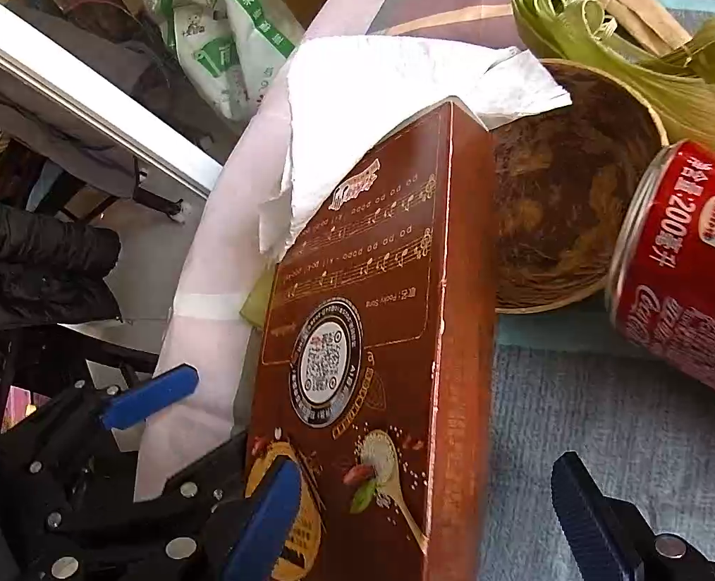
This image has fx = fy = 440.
Please verify whether the lens is less than 6.2 cm from point (530, 307). True or false?
False
Out of point (388, 180) and point (257, 577), which one is the farther away?
Point (388, 180)
In this picture, how far from the camera is point (441, 175)?
12.4 cm
Compute the depth of point (445, 154) in camera coordinates.
12.5 cm
How far back from the lens is point (558, 455)?
12.4 cm
What depth does the camera see point (312, 529) at?
12.2 cm
What is the distance between point (257, 577) and point (441, 175), measured point to point?
11.5 cm
dist point (445, 154) to point (388, 180)?
2.5 cm
